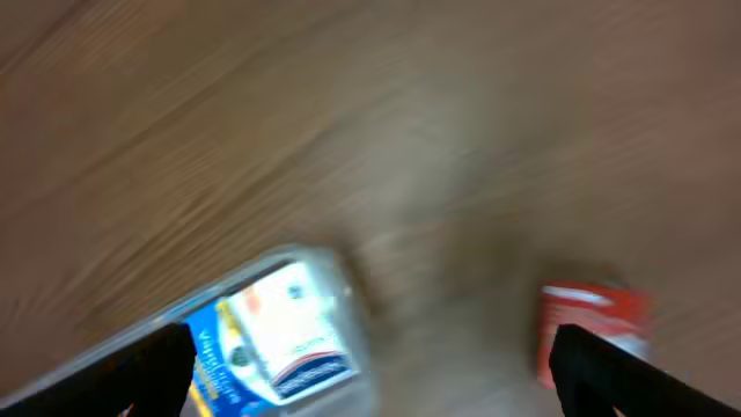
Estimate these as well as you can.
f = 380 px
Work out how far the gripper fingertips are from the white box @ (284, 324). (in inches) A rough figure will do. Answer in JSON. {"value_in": 10}
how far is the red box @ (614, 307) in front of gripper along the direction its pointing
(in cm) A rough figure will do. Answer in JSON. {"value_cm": 16}
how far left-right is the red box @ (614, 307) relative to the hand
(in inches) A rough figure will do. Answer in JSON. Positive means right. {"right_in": 8}
